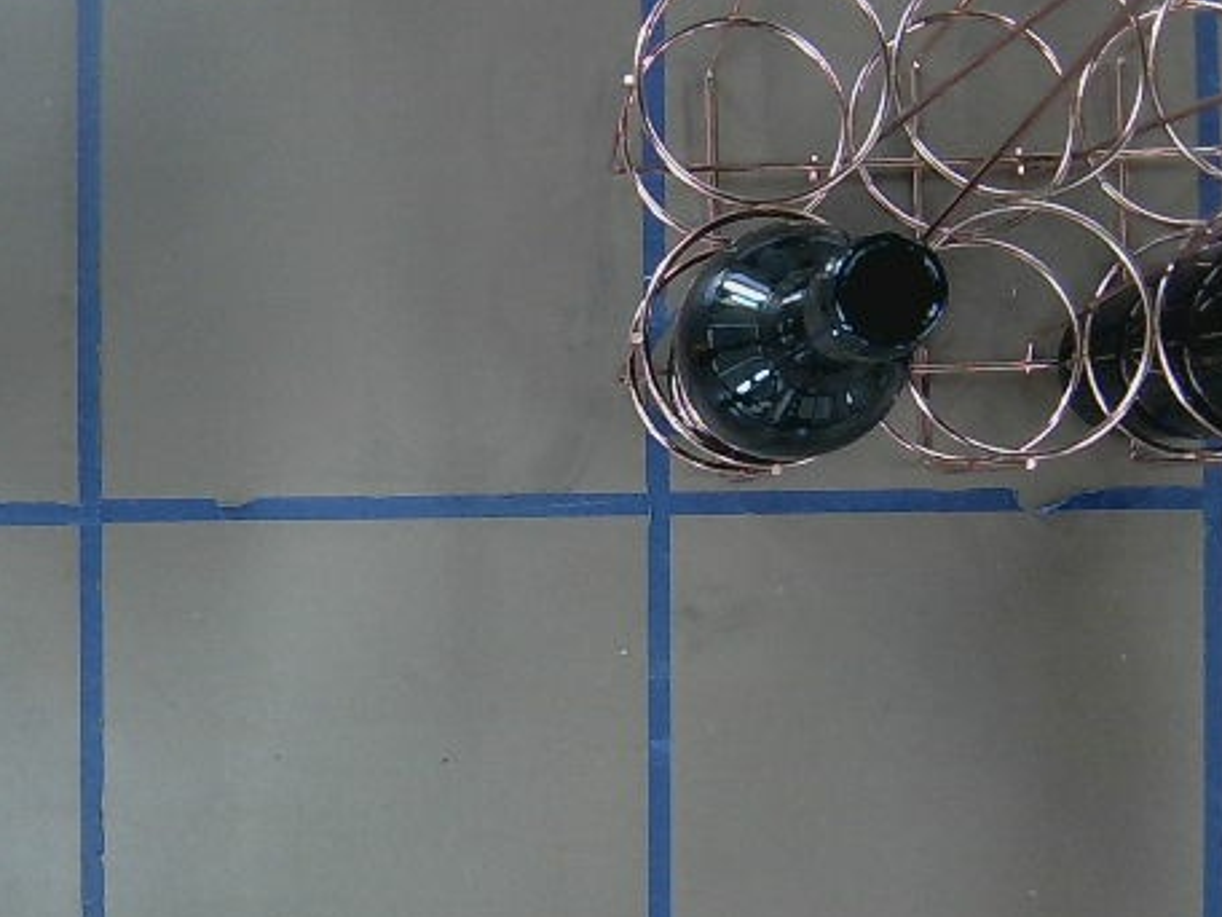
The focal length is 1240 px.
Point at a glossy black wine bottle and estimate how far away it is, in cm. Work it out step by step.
Position in the image: (759, 304)
Edges: (699, 276), (901, 388)
Size in the image = √((901 - 699)² + (388 - 276)²) = 231 px
Physical size ≈ 6.9 cm
Depth = focal length · physical size / size in the image = 1240 · 6.9 / 231 = 37.0 cm
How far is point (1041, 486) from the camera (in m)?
0.529
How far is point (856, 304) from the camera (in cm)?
27.9
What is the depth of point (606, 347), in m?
0.532
